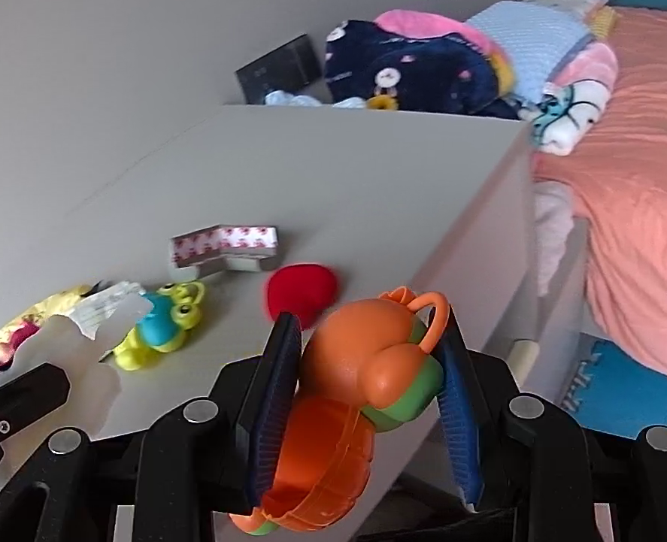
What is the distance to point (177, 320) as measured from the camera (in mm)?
295

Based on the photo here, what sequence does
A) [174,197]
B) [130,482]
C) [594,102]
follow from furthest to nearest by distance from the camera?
1. [594,102]
2. [174,197]
3. [130,482]

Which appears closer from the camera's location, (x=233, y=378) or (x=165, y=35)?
(x=233, y=378)

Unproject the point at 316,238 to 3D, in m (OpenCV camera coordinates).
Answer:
(-0.013, -0.024, 0.352)

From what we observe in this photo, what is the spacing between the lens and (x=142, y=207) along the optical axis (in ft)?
1.628

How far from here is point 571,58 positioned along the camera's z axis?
0.856 m

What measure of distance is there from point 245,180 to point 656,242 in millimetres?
656

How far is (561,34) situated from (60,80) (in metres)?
1.010

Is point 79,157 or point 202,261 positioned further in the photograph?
point 79,157

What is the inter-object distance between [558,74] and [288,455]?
3.178 feet

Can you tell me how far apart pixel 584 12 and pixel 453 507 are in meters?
1.383

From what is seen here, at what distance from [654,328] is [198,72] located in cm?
92.7

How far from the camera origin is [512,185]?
38.3 cm

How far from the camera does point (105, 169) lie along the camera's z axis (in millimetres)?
589

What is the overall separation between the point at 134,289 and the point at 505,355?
45.8 centimetres

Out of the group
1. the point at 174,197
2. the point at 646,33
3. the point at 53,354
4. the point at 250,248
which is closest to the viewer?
the point at 53,354

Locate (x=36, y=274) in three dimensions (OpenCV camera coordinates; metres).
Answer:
(-0.348, 0.015, 0.462)

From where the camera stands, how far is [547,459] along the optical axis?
0.209 ft

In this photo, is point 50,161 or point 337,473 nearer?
point 337,473

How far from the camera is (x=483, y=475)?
0.222 ft

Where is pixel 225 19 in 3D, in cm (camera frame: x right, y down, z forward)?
(-18.0, -39.4, 64.3)

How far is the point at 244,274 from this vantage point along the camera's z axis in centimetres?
34.5

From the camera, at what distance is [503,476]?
6.7 centimetres
